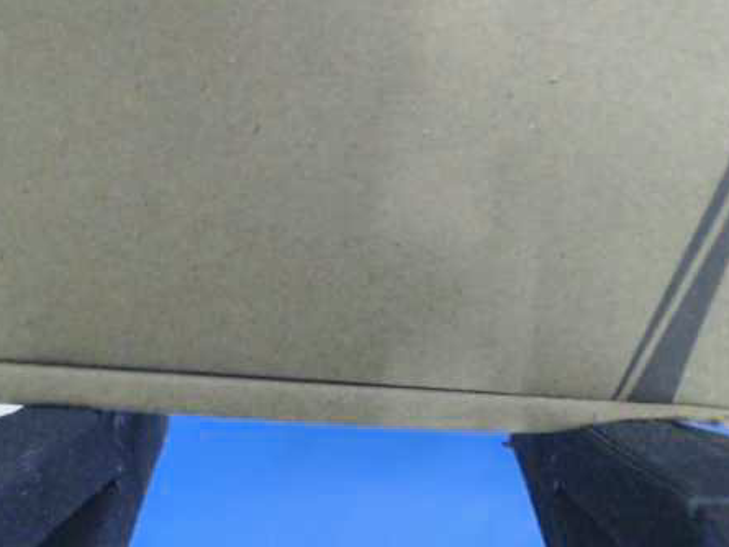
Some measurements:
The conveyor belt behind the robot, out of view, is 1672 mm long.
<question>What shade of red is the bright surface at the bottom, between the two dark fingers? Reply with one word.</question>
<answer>Blue</answer>
<question>I want to know how far point (244, 164) is from the camera.</question>
<answer>About 0.125 m</answer>
<question>Tell me the distance between the box at pixel (353, 162) and point (628, 307).</question>
<answer>About 0.037 m</answer>
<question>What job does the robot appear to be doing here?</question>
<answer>It seems to be handling a piece of brown cardboard, perhaps part of a box.</answer>
<question>So how far away from us is the box at pixel (353, 162) in this picture?</question>
<answer>About 0.124 m</answer>
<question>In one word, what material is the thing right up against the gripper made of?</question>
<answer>Cardboard</answer>
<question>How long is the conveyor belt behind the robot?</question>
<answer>1672 mm long</answer>
<question>Give me the depth of point (434, 305).</question>
<answer>About 0.124 m</answer>
